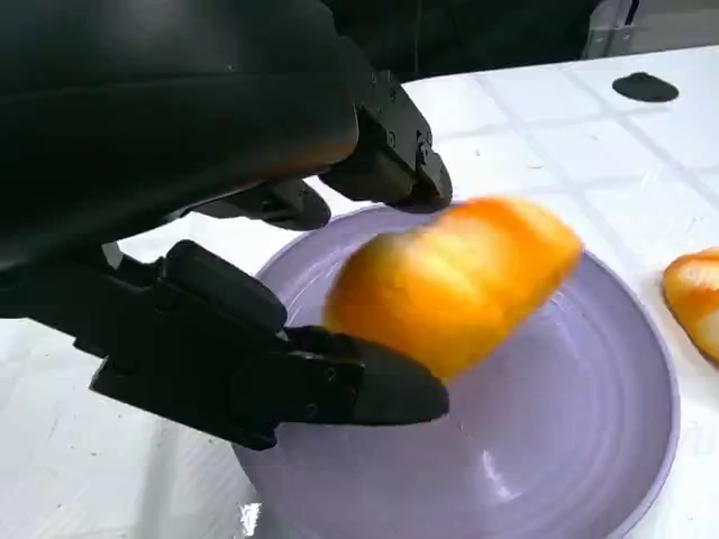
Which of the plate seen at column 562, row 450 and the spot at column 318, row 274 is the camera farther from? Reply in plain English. As for the plate seen at column 562, row 450 and the spot at column 318, row 274, the farther away is the spot at column 318, row 274.
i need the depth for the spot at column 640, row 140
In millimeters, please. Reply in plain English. The distance between the lens and the spot at column 640, row 140 is 361 millimeters.
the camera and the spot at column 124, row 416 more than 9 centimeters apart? yes
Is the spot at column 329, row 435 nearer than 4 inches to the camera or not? no
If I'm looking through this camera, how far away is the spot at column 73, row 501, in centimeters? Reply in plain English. Looking through the camera, the spot at column 73, row 501 is about 18.2 centimeters away.
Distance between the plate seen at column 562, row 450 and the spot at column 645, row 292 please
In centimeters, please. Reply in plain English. The real-world distance between the plate seen at column 562, row 450 and the spot at column 645, row 292 is approximately 11.8 centimeters.
